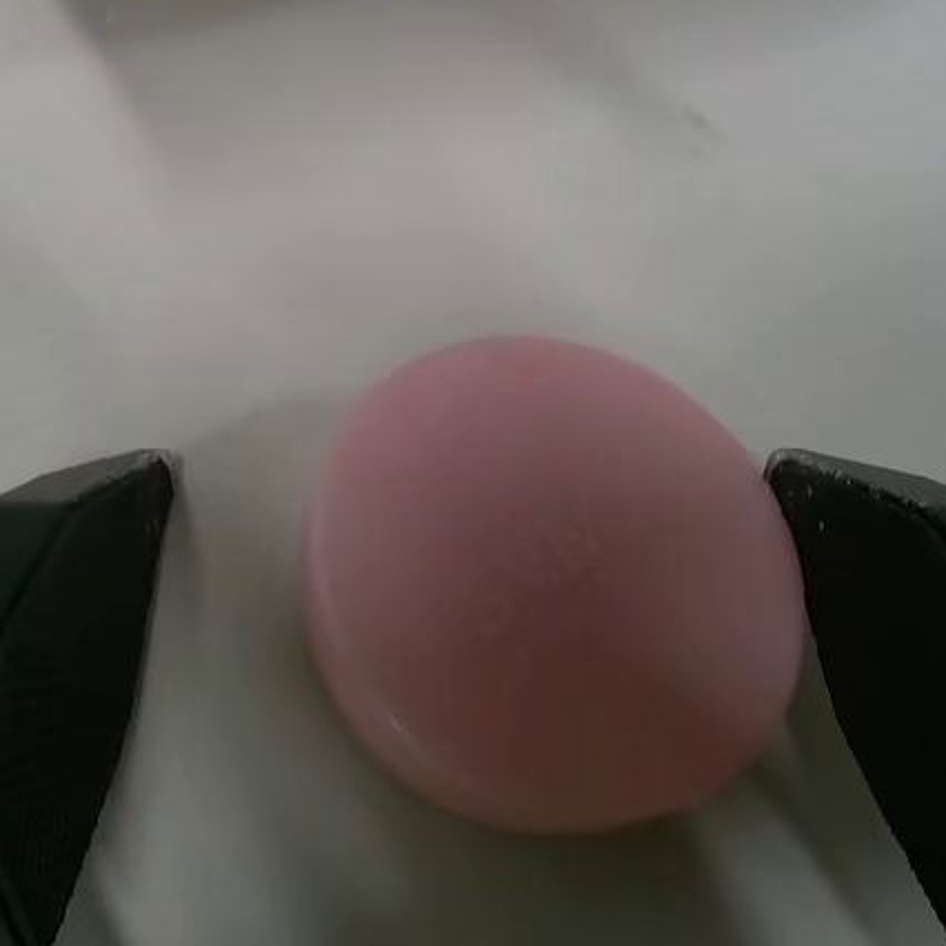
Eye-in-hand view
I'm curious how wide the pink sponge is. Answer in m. About 0.050 metres.
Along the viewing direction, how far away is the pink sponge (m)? About 0.086 metres.
